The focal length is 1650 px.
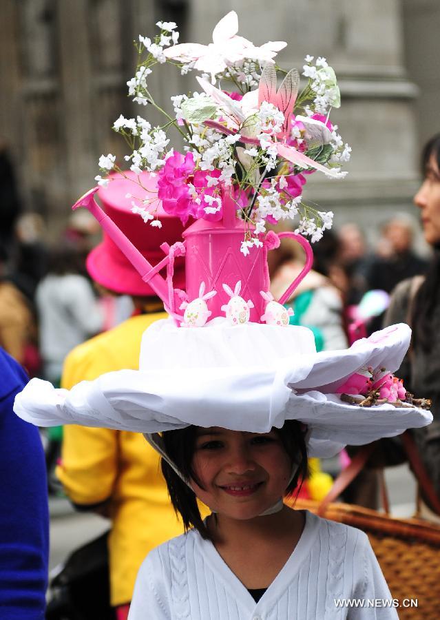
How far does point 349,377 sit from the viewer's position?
353cm

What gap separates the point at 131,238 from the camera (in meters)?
5.34

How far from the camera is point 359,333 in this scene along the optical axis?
6454 mm

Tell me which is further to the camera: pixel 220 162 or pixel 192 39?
pixel 192 39

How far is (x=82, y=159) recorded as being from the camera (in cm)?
2504

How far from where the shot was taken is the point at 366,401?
11.5 feet

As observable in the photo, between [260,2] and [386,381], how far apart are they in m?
16.6

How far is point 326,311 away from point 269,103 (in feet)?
17.8

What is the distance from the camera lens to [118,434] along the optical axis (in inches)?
212

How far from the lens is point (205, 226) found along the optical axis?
12.2 feet

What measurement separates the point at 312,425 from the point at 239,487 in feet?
0.84

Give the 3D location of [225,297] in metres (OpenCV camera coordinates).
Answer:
(0.01, -0.03, 3.70)

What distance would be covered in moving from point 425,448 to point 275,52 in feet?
7.67

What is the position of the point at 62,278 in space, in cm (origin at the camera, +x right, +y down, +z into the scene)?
(-139, -28, 1456)

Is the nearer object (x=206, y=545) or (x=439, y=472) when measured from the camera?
(x=206, y=545)

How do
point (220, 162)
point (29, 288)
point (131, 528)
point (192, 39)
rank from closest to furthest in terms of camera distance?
point (220, 162), point (131, 528), point (29, 288), point (192, 39)

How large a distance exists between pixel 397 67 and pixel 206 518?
58.6 ft

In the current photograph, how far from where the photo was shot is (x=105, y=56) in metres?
25.1

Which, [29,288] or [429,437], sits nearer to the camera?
[429,437]

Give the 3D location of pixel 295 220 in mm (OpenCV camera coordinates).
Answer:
(671, -796, 14653)

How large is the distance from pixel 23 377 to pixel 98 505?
4.13 feet

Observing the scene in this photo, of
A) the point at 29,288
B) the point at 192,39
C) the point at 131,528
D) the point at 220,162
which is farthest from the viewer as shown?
the point at 192,39

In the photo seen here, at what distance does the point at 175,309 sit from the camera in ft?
12.4
